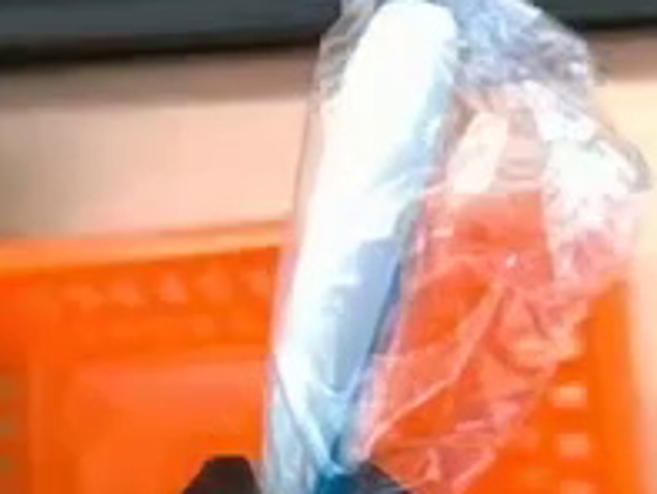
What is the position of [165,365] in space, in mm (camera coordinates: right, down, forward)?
(-29, 21, 190)

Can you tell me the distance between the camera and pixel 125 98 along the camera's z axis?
209 mm

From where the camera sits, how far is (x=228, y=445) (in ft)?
0.61

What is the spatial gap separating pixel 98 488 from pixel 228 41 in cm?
8.4

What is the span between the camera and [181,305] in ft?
0.55

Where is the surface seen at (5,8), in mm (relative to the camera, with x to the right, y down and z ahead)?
(-60, -44, 198)

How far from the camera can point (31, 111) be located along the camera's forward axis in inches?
8.26

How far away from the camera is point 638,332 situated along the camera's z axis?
0.20m

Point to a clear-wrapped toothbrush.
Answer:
[381,245]

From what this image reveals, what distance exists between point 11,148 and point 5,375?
1.99 inches

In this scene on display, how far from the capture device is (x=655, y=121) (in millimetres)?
202

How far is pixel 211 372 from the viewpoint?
18.9 centimetres

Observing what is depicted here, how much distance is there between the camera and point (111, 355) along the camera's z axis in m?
0.19
